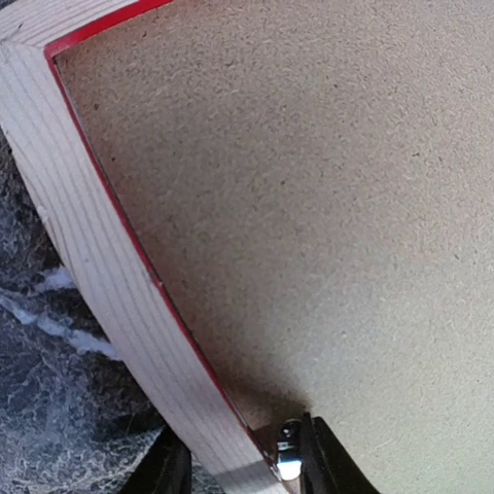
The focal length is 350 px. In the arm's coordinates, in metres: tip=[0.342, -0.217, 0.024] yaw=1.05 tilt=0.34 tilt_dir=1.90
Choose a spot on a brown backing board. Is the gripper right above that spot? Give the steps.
Brown backing board: at (341, 175)
Going straight down, the gripper lands at: (245, 435)
Gap right in the picture ≈ 0.026 m
Gap up in the picture ≈ 0.073 m
Picture right, in the arm's axes = (cos(yaw), sin(yaw)) = (cos(1.05), sin(1.05)) = (0.498, 0.867)
Picture up, in the arm's axes = (-sin(yaw), cos(yaw)) = (-0.867, 0.498)
Move = gap right * picture right + gap up * picture up = 0.026 * (0.498, 0.867) + 0.073 * (-0.867, 0.498) = (-0.050, 0.059) m
Target = tip + move = (0.342, -0.217) + (-0.050, 0.059) = (0.292, -0.158) m
Distance to move = sqrt((-0.050)^2 + 0.059^2) = 0.077 m
Lined up (within 0.02 m)? 0.077 >= 0.02, so no
